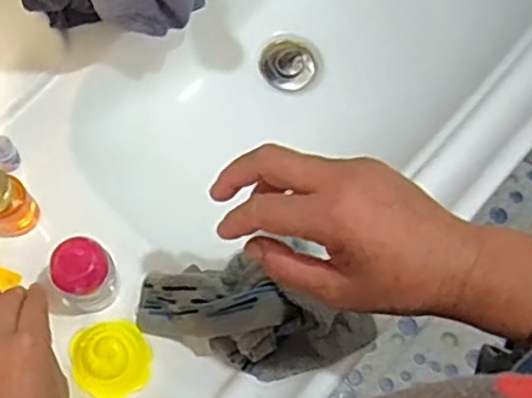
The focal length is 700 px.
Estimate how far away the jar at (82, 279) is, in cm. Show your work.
Opposite edges: (81, 235), (81, 313)
Real size: about 6.2 cm
Size in the image = 313 - 235 = 78 px
Depth = focal length * real size / size in the image = 700 * 6.2 / 78 = 55.6 cm
